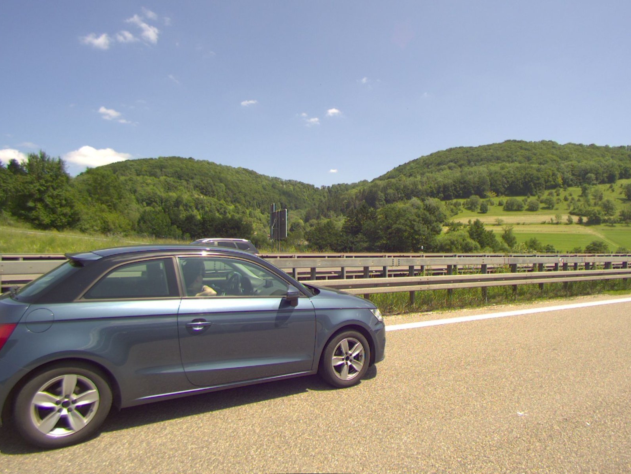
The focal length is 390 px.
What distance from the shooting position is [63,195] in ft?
172

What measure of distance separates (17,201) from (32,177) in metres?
3.68

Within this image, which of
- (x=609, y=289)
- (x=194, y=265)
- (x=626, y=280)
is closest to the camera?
(x=194, y=265)

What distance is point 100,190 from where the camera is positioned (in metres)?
63.8

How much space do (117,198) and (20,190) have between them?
16.0m

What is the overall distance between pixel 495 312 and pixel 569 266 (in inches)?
347

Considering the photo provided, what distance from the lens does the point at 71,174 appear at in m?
56.0

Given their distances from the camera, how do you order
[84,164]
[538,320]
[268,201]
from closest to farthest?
[538,320]
[268,201]
[84,164]

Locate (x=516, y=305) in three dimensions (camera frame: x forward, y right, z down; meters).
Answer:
(9.15, 4.72, 1.54)

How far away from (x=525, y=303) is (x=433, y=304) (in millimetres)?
2159

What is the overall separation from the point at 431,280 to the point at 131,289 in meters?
7.10

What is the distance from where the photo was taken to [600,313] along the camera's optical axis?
8.20 m

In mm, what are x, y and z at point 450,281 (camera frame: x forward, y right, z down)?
(9314, 3229, 1030)

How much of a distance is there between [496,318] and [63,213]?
58183mm

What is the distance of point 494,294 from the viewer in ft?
35.4

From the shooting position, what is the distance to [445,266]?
989 centimetres

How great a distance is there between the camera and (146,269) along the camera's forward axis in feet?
13.4

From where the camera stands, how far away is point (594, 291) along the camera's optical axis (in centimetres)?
1265

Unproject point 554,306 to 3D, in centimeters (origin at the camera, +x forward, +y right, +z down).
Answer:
(900, 554, 155)

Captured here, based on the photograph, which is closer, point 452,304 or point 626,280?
point 452,304

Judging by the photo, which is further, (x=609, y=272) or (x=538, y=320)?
(x=609, y=272)

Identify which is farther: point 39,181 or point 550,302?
point 39,181

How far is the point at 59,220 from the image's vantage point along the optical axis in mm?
51329
